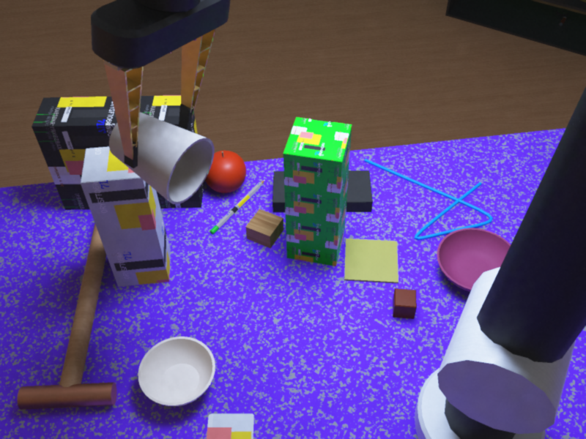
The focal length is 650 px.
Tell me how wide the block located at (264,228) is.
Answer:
Approximately 49 mm.
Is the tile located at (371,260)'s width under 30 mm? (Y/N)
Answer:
N.
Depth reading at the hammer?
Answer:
Approximately 804 mm.
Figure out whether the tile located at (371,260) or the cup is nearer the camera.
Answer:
The cup.
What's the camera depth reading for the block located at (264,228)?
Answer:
Approximately 930 mm.
